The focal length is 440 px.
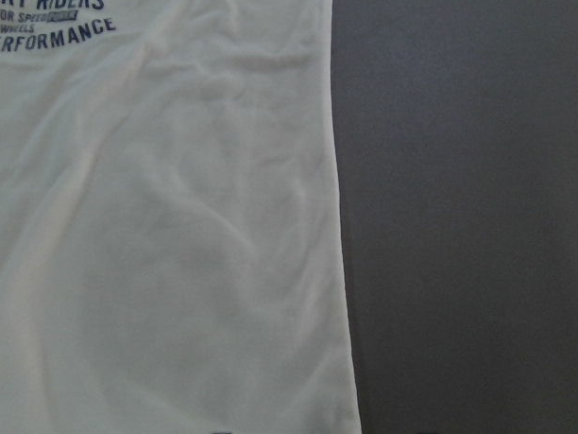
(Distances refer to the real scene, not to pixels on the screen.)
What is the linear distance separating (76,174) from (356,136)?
13.8 cm

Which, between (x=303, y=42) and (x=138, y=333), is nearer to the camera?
(x=138, y=333)

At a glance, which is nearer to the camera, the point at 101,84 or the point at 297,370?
the point at 297,370

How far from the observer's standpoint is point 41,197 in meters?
0.207

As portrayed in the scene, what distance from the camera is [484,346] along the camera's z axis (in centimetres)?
18.2

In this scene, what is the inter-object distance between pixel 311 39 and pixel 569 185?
5.80 inches

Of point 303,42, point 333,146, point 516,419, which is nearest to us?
point 516,419

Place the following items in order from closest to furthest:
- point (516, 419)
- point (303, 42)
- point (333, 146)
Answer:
point (516, 419) → point (333, 146) → point (303, 42)

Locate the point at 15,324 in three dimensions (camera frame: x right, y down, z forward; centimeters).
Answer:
(-11.8, 4.6, 18.7)

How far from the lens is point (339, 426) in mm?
170

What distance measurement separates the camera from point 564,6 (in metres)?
0.241

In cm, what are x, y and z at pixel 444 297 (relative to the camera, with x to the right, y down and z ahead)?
(6.7, 3.5, 18.9)

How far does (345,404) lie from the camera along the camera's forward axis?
173 millimetres

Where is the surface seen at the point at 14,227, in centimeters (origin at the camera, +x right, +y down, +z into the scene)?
(-12.7, 0.5, 20.1)

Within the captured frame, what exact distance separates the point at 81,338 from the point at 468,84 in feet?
0.725

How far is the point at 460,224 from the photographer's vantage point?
200 millimetres

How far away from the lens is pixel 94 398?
0.582 feet

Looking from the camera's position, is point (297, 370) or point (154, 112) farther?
point (154, 112)

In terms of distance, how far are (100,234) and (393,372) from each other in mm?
143

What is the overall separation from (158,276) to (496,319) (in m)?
0.147

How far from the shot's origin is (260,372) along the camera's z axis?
0.586 ft

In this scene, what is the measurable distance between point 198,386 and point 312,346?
1.92 inches

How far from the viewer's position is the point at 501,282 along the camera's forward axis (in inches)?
7.51
